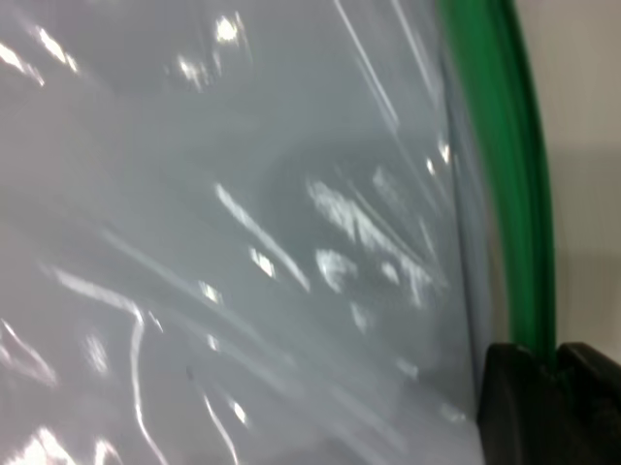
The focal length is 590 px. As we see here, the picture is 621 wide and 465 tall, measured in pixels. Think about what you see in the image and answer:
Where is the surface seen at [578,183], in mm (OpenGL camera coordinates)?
(51, 10, -112)

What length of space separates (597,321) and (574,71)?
48 mm

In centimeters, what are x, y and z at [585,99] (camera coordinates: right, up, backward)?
(5.1, 2.5, -10.8)

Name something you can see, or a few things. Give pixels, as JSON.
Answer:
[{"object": "green zipper", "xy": [508, 173]}]

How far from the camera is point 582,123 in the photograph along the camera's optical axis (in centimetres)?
11.0

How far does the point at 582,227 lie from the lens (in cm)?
11.4

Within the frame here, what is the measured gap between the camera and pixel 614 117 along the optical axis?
0.345 feet

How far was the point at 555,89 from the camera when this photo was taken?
111 mm

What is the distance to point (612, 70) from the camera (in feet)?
0.341

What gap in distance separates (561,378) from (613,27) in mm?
64

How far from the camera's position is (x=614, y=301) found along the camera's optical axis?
0.113m

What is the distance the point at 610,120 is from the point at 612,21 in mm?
17

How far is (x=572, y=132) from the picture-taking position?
11.1 centimetres

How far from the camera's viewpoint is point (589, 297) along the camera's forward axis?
0.116 meters
